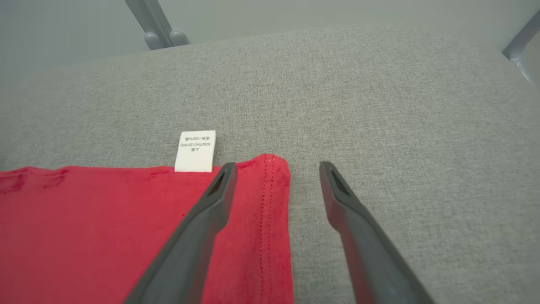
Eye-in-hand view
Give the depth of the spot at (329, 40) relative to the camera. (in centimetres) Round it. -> Close to 24 cm.
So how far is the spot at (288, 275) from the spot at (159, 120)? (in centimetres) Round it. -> About 16 cm apart.
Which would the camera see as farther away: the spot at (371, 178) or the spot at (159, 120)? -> The spot at (159, 120) is the more distant one.
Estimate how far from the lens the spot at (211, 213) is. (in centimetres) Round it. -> Looks like 8 cm.
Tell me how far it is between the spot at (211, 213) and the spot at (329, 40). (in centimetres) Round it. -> Approximately 24 cm.
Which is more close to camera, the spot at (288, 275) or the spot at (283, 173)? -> That would be the spot at (288, 275).
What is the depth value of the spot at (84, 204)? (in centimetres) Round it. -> Roughly 15 cm.
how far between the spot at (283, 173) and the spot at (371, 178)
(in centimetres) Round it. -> roughly 6 cm
